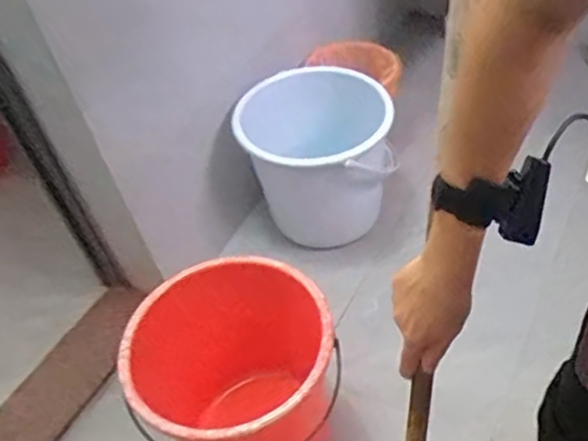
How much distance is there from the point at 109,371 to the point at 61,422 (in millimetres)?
134

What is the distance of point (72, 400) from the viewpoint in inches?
53.78

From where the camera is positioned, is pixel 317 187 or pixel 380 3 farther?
pixel 380 3

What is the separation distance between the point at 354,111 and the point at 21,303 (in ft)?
3.070

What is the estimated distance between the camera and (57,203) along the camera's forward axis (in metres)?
1.468

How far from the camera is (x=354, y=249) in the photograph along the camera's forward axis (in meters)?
1.589

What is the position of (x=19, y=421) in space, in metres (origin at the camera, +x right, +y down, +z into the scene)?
(-0.538, 0.405, 1.327)

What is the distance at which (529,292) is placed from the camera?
1.329 metres

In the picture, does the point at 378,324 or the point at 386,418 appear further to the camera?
the point at 378,324

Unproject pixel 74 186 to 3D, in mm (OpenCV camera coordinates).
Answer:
(-461, -66, 1471)

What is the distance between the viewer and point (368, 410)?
4.126 ft

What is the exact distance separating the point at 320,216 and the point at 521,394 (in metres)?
0.641

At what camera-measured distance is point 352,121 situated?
156.2cm

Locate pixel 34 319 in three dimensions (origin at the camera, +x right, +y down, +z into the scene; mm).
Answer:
(-612, 245, 1622)

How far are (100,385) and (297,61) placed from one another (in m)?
1.036

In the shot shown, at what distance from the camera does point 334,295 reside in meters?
1.485

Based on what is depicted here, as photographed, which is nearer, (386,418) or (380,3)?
(386,418)

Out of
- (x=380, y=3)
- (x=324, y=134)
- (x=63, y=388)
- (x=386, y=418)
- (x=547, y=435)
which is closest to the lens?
(x=547, y=435)

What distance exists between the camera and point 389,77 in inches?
70.10

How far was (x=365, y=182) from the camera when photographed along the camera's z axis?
154.4 cm

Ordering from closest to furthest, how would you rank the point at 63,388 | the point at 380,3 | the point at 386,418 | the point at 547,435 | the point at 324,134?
the point at 547,435 → the point at 386,418 → the point at 63,388 → the point at 324,134 → the point at 380,3

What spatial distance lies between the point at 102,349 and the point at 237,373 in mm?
316

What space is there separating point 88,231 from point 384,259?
0.711 metres
